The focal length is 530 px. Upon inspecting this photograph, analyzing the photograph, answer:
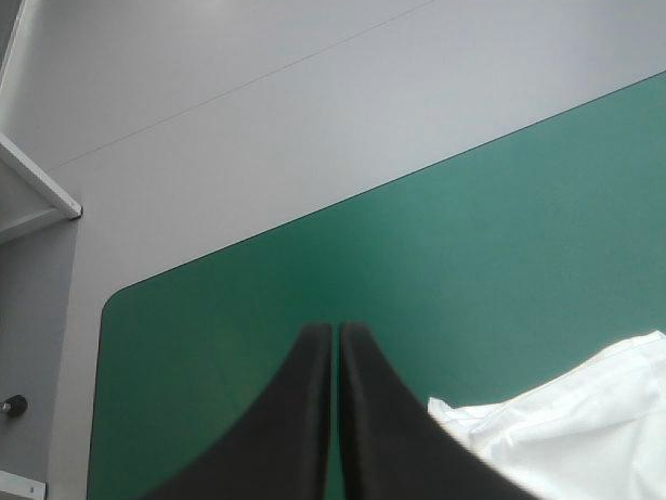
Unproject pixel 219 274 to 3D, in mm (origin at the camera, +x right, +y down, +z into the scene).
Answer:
(-155, 34, 736)

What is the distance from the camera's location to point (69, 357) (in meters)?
1.661

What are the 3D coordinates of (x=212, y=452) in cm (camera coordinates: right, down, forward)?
(-1.5, 2.6, 7.0)

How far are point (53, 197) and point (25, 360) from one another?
61.1 cm

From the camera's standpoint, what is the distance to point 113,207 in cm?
199.1

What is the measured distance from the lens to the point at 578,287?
1.830 ft

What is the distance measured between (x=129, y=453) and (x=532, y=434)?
0.434m

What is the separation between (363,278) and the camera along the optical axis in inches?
25.67

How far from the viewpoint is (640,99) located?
0.664 metres

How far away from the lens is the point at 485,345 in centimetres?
55.7

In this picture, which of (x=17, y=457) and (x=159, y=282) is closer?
(x=159, y=282)

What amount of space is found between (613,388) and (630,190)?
239mm

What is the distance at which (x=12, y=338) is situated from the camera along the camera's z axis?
180.0 cm

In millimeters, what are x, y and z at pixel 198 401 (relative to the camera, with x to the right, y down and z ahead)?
(-155, 175, 634)

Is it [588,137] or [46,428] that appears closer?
[588,137]

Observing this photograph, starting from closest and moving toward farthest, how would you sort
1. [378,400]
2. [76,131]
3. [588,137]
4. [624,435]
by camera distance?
[378,400] < [624,435] < [588,137] < [76,131]

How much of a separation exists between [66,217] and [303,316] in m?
1.719

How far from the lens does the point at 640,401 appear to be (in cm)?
46.9

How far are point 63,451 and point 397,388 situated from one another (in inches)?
65.12

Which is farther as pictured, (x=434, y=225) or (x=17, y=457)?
(x=17, y=457)

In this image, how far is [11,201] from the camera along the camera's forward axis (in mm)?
1988

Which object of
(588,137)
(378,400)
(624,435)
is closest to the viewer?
(378,400)

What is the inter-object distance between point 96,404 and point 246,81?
1676 mm
